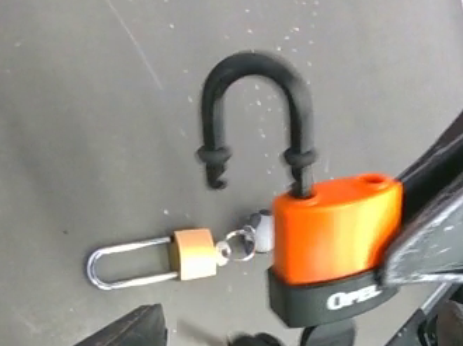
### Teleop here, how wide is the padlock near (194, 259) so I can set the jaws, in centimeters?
2.6 centimeters

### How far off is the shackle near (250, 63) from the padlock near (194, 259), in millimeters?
195 millimeters

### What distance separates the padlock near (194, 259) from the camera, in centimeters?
33.0 centimeters

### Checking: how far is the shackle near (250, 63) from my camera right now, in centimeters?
15.0 centimeters

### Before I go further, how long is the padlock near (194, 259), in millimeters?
79 millimeters

